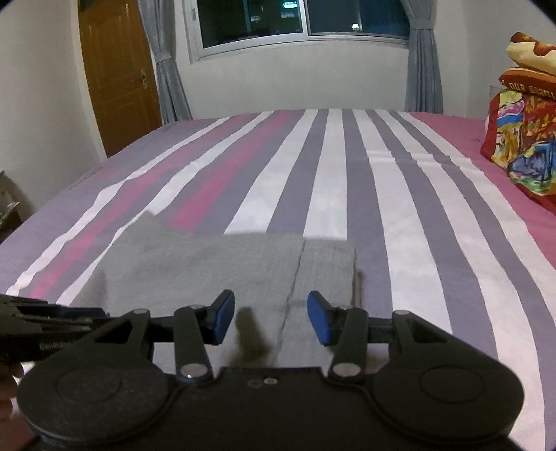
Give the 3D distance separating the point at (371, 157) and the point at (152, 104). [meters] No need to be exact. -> around 2.06m
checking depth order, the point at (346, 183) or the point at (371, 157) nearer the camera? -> the point at (346, 183)
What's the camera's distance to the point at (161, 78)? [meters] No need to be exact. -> around 1.56m
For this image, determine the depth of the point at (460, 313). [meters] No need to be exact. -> around 0.19m
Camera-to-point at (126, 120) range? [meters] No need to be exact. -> around 1.94m
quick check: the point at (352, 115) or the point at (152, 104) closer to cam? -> the point at (352, 115)
